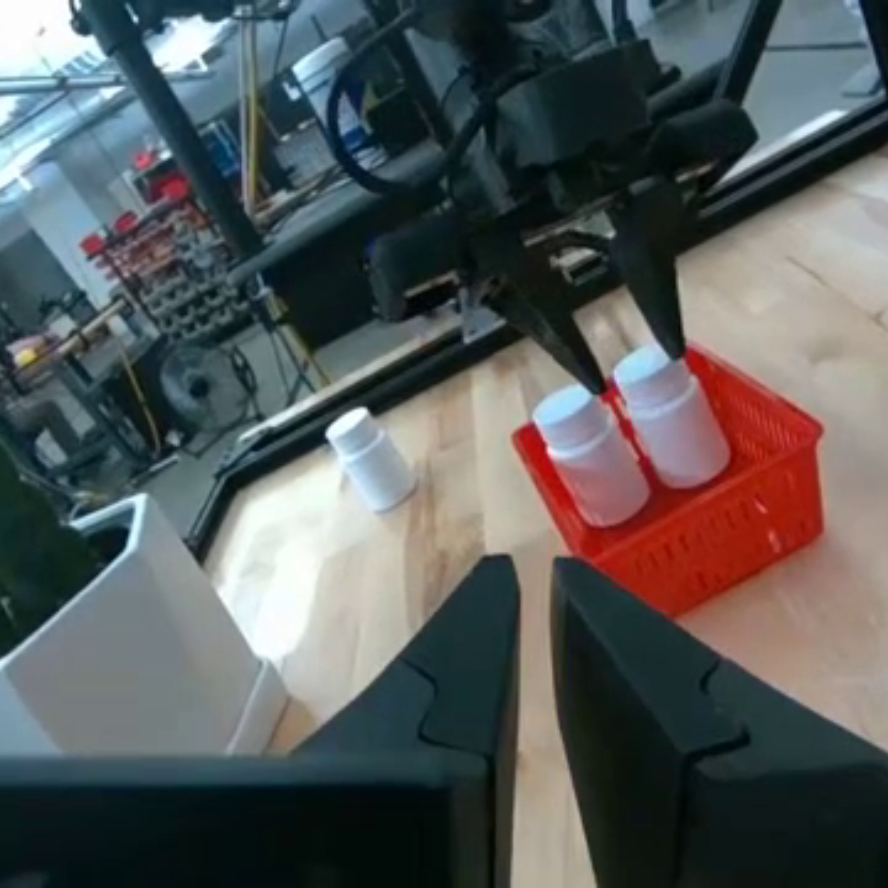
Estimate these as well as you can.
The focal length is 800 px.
Jaw opening for the bottle at column 593, row 460?
A: 52 millimeters
B: 36 millimeters
C: 108 millimeters
D: 75 millimeters
-> B
quick check: the red basket or the round cap at column 571, row 418 closer to cam?
A: the round cap
B: the red basket
-> B
How long is the bottle at column 593, row 460 physically?
A: 27 millimeters
B: 125 millimeters
C: 75 millimeters
D: 45 millimeters
-> C
